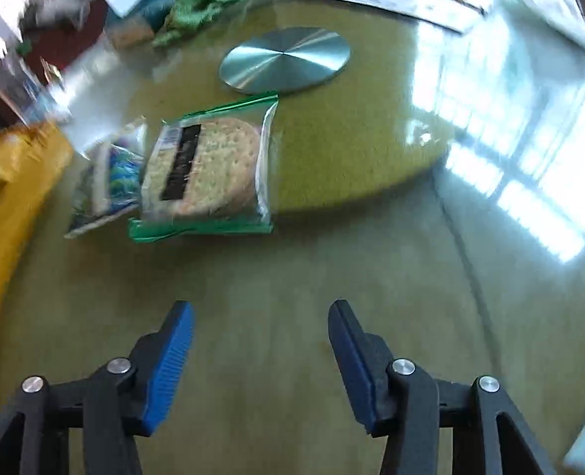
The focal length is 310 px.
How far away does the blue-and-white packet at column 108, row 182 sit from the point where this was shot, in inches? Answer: 6.9 in
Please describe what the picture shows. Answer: A robotic gripper faces a smooth, reflective surface on which lie a round brown item in a clear wrapper, a smaller packet and a shiny metallic disc.
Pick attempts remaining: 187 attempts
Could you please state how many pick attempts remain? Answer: There are 187 pick attempts remaining.
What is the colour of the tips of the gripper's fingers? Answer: Blue
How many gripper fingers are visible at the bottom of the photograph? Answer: Two fingers
